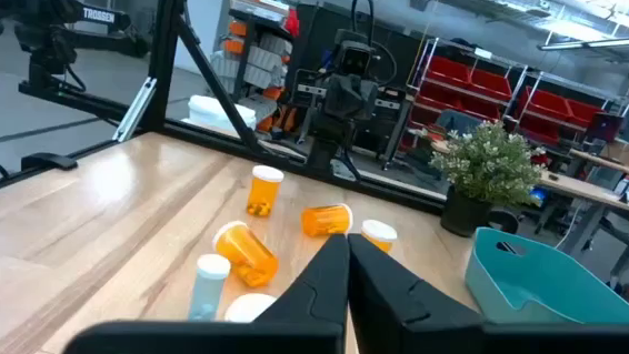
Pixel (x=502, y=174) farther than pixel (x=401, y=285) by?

21.0 in

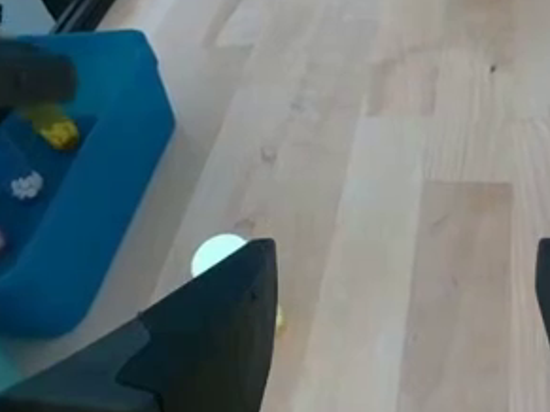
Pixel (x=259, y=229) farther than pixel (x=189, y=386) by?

11.1 in

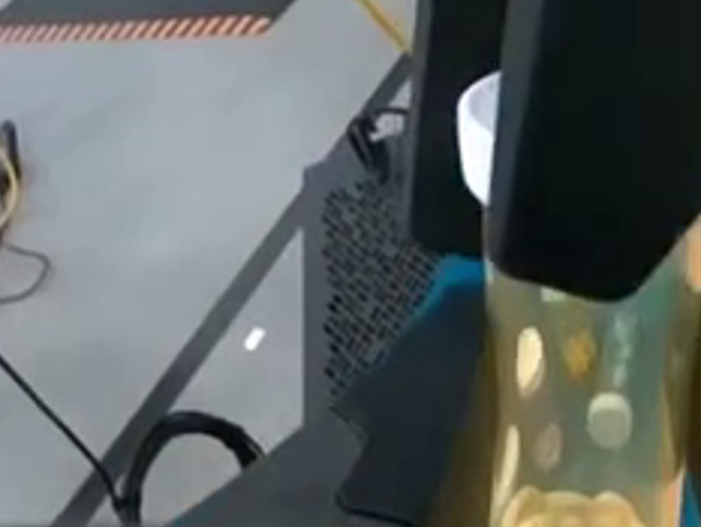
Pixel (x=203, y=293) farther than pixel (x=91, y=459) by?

11.2 in

